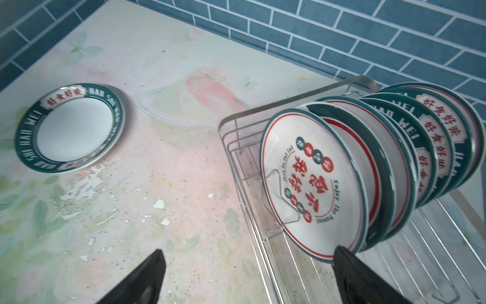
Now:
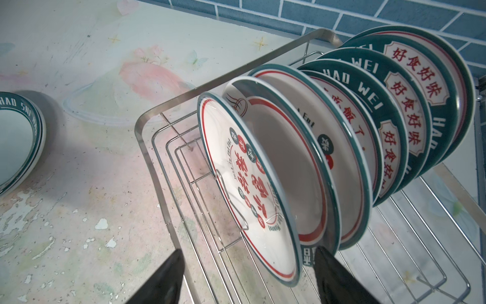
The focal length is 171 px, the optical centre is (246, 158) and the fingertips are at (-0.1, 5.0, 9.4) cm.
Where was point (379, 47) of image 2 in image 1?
[412, 96]
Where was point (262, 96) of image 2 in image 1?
[336, 117]
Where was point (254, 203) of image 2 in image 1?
[305, 200]
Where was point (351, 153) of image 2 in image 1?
[402, 162]
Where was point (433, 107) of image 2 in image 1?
[454, 143]
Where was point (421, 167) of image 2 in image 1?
[444, 188]
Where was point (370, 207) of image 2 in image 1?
[414, 203]
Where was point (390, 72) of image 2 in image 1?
[424, 114]
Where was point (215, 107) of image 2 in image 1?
[293, 120]
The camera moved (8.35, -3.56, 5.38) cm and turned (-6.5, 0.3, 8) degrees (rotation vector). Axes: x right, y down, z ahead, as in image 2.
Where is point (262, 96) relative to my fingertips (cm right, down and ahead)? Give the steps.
In image 1: (336, 117)
Lens distortion: small
With the camera's turn undone = (336, 117) rotated by (6.5, -0.3, -8) degrees = (330, 83)
Parallax in x = 330 - 262 = 68 px
Pixels from centre = 330 - 246 = 84 px
Depth = (focal length * move right - pixels from centre * move ahead) / parallax = (171 * 8.35 - 84 * 5.38) / 68 = (1427.85 - 451.92) / 68 = 975.93 / 68 = 14.4 cm
Right of the camera: about 1.3 cm
Down from the camera: about -5.0 cm
Offset = (right, down, depth) - fingertips = (1.3, -5.0, 14.4) - (-0.1, 5.0, 9.4) = (1.4, -10.0, 5.0) cm
Between the fingers? no
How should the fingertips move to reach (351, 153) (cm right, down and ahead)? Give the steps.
In image 1: (402, 162)
Lens distortion: small
With the camera's turn undone = (402, 162) rotated by (6.5, -0.3, -8) degrees = (400, 121)
Parallax in x = 400 - 351 = 49 px
Pixels from centre = 400 - 246 = 154 px
Depth = (focal length * move right - pixels from centre * move ahead) / parallax = (171 * 8.35 - 154 * 5.38) / 49 = (1427.85 - 828.52) / 49 = 599.33 / 49 = 12.2 cm
Right of the camera = (x - centre x) * depth / focal length = (351 - 246) * 12.2 / 171 = 7.5 cm
Down from the camera = (y - centre y) * depth / focal length = (153 - 158) * 12.2 / 171 = -0.4 cm
Offset = (right, down, depth) - fingertips = (7.5, -0.4, 12.2) - (-0.1, 5.0, 9.4) = (7.6, -5.4, 2.8) cm
Between the fingers? no
